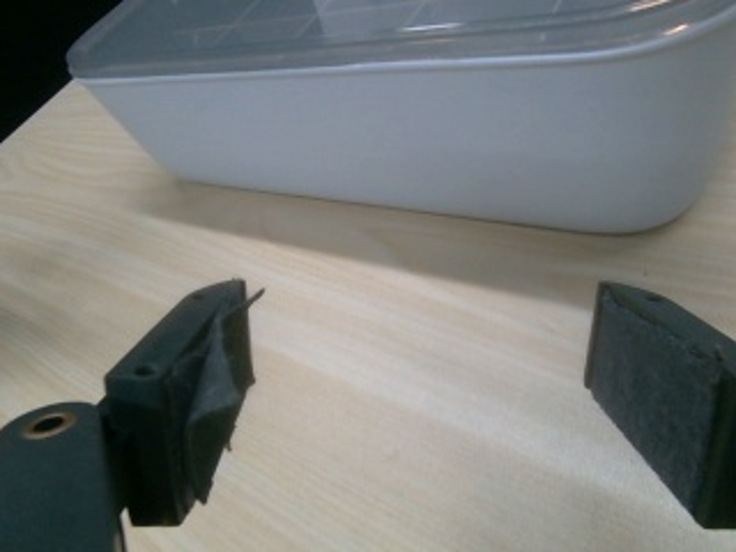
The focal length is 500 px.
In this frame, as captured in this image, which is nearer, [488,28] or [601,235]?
[488,28]

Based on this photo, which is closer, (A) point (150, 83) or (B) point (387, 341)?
(B) point (387, 341)

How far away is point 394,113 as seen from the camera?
0.611 ft

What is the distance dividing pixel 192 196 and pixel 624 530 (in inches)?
10.54

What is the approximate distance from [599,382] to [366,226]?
0.157m

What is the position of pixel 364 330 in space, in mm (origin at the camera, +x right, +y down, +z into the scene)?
(-1, 22, 205)

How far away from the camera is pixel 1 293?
309 mm

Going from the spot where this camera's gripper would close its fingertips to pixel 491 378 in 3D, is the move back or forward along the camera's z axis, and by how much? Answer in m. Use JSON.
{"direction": "forward", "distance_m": 0.064}

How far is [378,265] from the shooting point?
222mm

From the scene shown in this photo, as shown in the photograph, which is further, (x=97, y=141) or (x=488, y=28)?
(x=97, y=141)

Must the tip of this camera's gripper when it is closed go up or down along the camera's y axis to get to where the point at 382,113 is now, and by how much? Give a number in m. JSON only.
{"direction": "up", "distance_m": 0.068}

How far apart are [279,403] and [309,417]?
15 mm

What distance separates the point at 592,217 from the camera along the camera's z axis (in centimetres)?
18.6

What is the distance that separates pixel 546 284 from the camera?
19.0 cm

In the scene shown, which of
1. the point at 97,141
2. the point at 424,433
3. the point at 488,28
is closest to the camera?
the point at 488,28

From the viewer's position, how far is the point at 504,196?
197 mm

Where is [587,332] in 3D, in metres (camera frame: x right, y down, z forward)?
(0.077, 0.020, 0.174)

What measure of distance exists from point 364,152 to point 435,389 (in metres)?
0.103

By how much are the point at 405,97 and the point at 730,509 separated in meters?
0.149

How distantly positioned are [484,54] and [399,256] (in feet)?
0.314

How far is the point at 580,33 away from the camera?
0.132 metres

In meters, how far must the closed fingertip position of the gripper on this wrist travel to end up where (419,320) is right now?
0.088

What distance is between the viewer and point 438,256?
214 mm

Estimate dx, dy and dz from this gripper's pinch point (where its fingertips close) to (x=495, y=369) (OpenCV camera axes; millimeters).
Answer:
(36, 27, 65)

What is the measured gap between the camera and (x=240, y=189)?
0.288 meters

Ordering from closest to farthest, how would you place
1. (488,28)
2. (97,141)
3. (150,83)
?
(488,28)
(150,83)
(97,141)

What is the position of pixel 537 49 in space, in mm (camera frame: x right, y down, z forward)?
(47, -63, 138)
